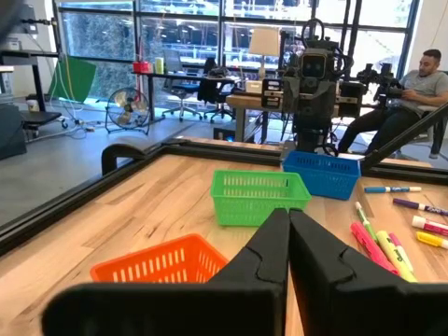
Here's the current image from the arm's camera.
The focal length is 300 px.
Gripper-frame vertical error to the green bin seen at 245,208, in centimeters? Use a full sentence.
The TCP, moving up or down in the gripper's own frame to center on the green bin seen at 245,208, needs to go 15.3 cm down.
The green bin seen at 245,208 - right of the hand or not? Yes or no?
No.
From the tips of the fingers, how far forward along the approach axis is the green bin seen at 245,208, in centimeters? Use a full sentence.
The forward distance from the fingertips along the tool axis to the green bin seen at 245,208 is 31.3 cm.
